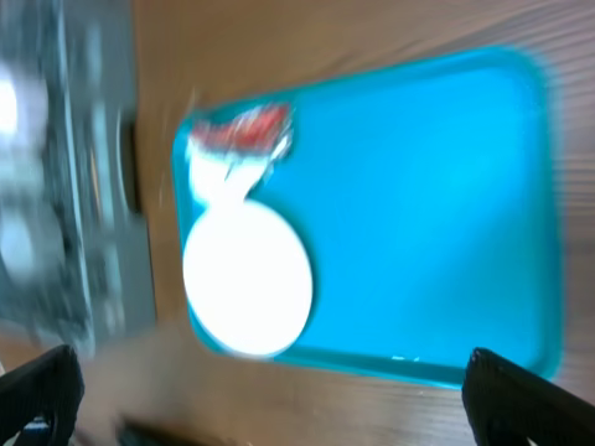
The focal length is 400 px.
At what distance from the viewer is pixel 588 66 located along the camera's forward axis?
327 mm

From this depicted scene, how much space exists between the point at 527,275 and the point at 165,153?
446mm

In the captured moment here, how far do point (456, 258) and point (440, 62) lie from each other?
0.178 meters

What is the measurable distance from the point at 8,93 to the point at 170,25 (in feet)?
0.879

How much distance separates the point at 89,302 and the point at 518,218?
1.637ft

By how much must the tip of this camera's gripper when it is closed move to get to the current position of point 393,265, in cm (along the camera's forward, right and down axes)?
(31.6, 10.2, 0.8)

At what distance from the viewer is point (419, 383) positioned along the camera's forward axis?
15.60 inches

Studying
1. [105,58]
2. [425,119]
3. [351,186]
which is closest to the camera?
[425,119]

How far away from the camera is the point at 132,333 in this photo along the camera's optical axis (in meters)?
0.561

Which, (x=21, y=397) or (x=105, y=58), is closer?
(x=21, y=397)

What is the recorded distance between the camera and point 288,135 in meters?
0.445

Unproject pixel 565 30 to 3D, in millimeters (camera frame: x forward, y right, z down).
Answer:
(331, 212, -153)

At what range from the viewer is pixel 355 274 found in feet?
1.413

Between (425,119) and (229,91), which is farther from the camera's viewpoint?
(229,91)

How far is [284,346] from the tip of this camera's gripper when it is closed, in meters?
0.390

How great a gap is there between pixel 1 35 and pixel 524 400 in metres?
0.733

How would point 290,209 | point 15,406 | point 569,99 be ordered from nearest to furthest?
point 15,406 < point 569,99 < point 290,209

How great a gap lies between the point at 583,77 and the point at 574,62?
0.014m

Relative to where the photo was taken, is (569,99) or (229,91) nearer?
(569,99)

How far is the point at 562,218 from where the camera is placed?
0.344 metres

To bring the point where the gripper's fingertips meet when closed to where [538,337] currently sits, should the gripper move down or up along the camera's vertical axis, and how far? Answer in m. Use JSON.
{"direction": "down", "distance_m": 0.064}

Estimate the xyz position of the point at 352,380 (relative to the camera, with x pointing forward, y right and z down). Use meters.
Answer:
(0.447, 0.060, 0.174)

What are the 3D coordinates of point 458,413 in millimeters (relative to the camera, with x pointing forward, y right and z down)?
(399, 155, 184)

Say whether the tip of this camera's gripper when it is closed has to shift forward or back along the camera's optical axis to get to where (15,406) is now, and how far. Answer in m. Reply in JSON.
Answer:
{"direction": "back", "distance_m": 0.026}

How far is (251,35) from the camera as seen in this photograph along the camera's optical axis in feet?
1.523

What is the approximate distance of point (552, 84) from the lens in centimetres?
33.8

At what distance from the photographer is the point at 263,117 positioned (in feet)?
1.475
